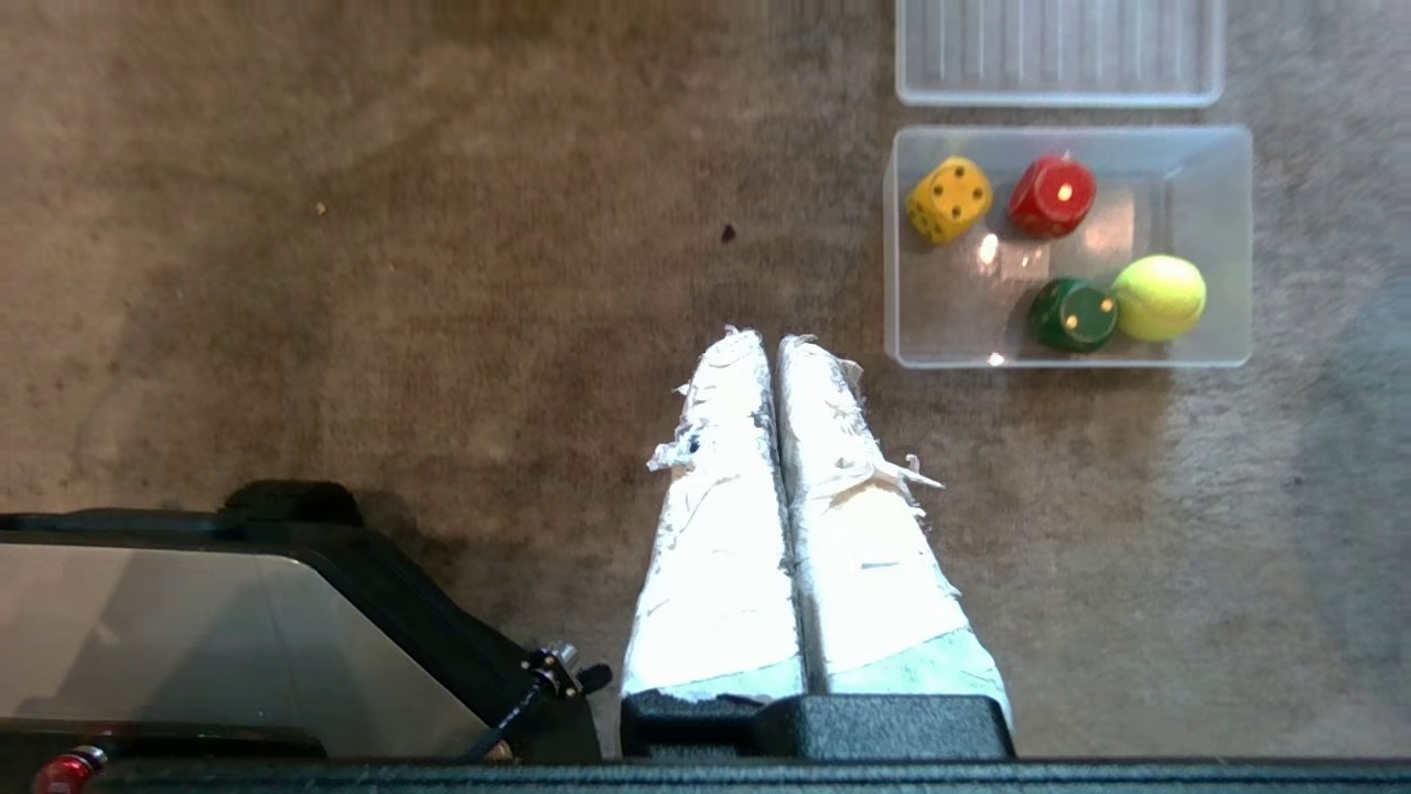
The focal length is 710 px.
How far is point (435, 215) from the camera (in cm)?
61.7
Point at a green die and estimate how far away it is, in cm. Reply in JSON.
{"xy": [1075, 310], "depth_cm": 55.4}
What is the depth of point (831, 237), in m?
0.61
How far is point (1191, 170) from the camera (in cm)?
57.8
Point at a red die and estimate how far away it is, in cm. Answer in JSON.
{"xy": [1051, 200], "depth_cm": 55.4}
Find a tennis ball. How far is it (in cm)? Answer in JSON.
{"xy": [1159, 288], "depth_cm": 54.8}
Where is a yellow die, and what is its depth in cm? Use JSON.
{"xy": [952, 196], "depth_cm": 55.1}
